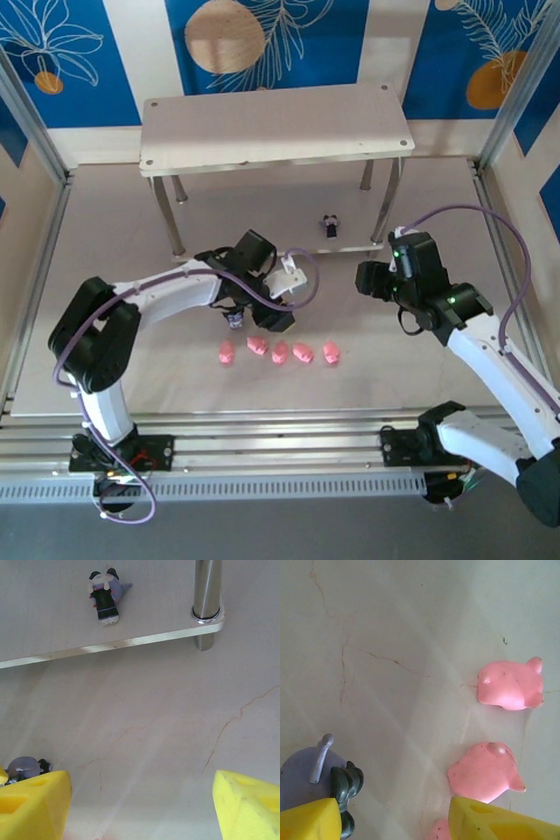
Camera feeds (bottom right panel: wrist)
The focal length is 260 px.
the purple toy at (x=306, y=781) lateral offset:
left: 3.3 centimetres
